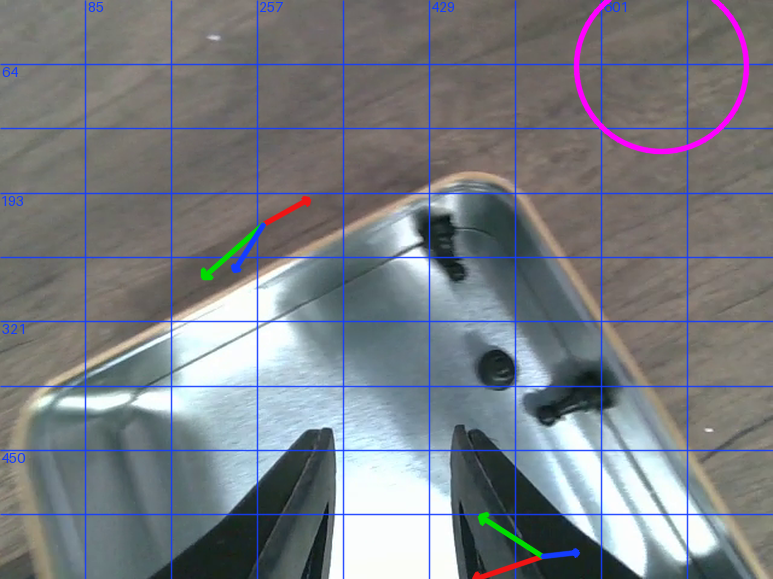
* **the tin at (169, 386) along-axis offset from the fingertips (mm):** 95
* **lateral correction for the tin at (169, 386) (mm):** 97 left
